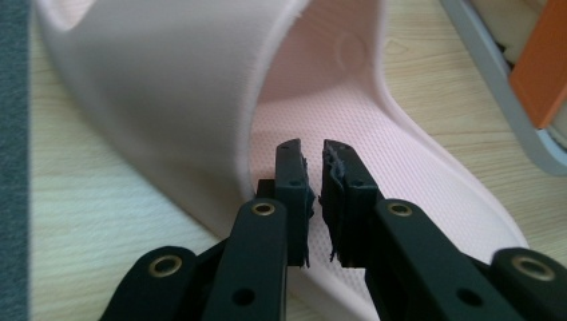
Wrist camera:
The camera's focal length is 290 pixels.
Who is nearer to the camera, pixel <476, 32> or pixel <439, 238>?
pixel <439, 238>
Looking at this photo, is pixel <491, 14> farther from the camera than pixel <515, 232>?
yep
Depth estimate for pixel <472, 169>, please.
17.3 centimetres
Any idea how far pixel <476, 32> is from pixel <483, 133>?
7.4 centimetres
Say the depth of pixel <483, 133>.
18.5 centimetres
